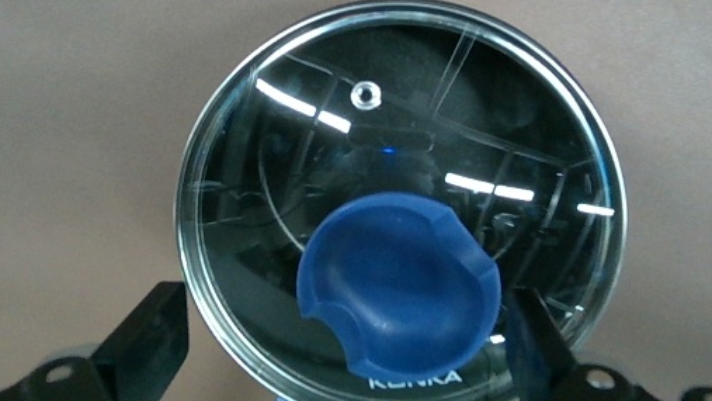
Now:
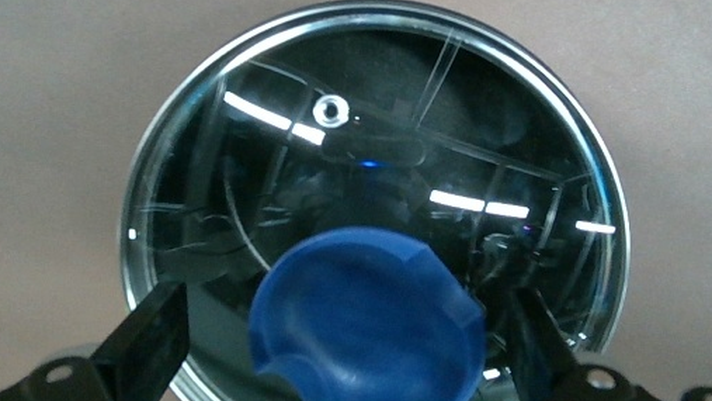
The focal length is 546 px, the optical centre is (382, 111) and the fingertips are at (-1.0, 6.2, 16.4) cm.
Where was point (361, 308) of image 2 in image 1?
[393, 262]
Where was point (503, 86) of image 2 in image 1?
[516, 76]
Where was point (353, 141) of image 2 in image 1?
[376, 127]
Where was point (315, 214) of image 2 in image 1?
[345, 189]
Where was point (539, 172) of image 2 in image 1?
[545, 158]
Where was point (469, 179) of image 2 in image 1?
[481, 163]
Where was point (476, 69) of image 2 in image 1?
[491, 61]
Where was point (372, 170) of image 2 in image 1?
[393, 154]
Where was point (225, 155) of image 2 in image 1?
[261, 138]
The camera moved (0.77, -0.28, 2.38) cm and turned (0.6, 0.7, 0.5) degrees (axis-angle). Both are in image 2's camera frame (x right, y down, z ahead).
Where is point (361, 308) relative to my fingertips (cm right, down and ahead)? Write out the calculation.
In image 1: (393, 262)
Lens distortion: small
Corrected for the turn = (393, 262) rotated by (-0.6, -0.7, -0.5) degrees = (388, 268)
Parallax in y = 268 - 308 = -40 px
Pixels from centre = 268 - 111 = 157 px
Depth = (focal length * move down - pixels from centre * move ahead) / parallax = (546 * (-0.28) - 157 * 2.38) / (-40) = (-152.88 - 373.66) / (-40) = -526.54 / (-40) = 13.2 cm
Right of the camera = (x - centre x) * depth / focal length = (361 - 382) * 13.2 / 546 = -0.5 cm
Down from the camera = (y - centre y) * depth / focal length = (308 - 111) * 13.2 / 546 = 4.8 cm
Offset = (right, down, depth) - fingertips = (-0.5, 4.8, 13.2) - (-1.0, 6.2, 16.4) = (0.5, -1.4, -3.2) cm
Between the fingers? maybe
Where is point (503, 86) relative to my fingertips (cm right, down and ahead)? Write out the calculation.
In image 1: (516, 76)
Lens distortion: small
Corrected for the turn = (516, 76) rotated by (-0.6, -0.7, -0.5) degrees = (509, 81)
Parallax in x = 509 - 503 = 6 px, too small to triangulate
Estimated depth ~ 18.2 cm
Right of the camera = (x - centre x) * depth / focal length = (503 - 382) * 18.2 / 546 = 4.0 cm
Down from the camera = (y - centre y) * depth / focal length = (86 - 111) * 18.2 / 546 = -0.8 cm
Offset = (right, down, depth) - fingertips = (4.0, -0.8, 18.2) - (-1.0, 6.2, 16.4) = (5.0, -7.0, 1.8) cm
Between the fingers? no
